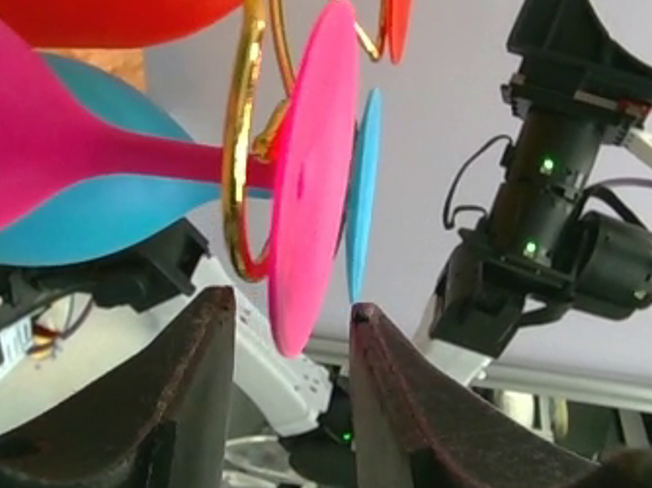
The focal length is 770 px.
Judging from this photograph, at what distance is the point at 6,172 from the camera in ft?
0.52

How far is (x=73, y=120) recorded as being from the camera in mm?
161

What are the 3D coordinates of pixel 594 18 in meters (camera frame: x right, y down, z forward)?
(0.174, -0.146, 0.494)

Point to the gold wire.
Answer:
(260,22)

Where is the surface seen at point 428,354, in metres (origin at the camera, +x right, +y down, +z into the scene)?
(0.079, 0.085, 0.605)

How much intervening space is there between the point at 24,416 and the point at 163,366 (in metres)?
0.68

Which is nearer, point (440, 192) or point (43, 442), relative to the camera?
point (43, 442)

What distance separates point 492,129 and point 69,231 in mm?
691

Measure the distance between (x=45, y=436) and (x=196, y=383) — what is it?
2.3cm

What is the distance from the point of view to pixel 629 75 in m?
0.49

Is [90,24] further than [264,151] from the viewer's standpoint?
Yes

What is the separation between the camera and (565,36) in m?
0.50

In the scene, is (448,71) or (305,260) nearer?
(305,260)

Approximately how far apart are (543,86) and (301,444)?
1.350ft

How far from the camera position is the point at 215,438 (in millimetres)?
113

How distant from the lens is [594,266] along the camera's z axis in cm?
53.1

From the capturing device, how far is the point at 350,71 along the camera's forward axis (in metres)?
0.18

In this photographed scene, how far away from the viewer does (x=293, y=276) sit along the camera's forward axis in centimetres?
14.6
